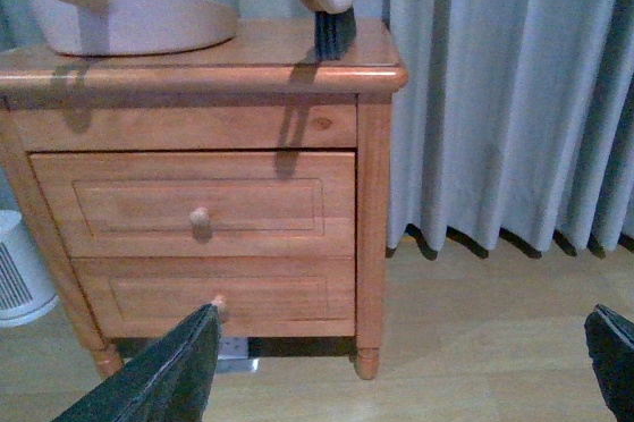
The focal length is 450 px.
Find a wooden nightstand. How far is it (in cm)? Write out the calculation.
Position in the image: (185, 180)
Edges: (18, 199), (387, 199)
Size in the image = 387 - 18 = 369 px
Real size ≈ 44.0 cm
Depth = focal length × real size / size in the image = 450 × 44.0 / 369 = 53.7 cm
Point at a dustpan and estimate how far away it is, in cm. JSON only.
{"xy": [86, 19], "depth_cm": 47.5}
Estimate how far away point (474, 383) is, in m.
0.75
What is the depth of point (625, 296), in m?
0.94
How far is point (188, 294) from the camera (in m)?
0.61
